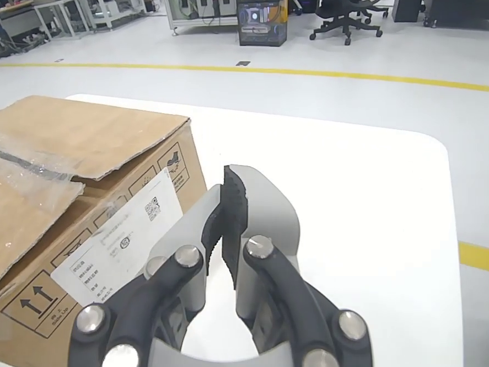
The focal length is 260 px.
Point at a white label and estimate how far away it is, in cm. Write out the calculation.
Location: (113, 256)
Opposite edges: (70, 295), (176, 196)
Size in the image = √((176 − 70)² + (295 − 196)²) = 145 px
True size ≈ 12.7 cm
Depth = focal length × true size ÷ size in the image = 260 × 12.7 ÷ 145 = 22.8 cm
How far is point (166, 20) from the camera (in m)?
4.229
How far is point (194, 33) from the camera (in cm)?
343.1
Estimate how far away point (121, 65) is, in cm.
292.1
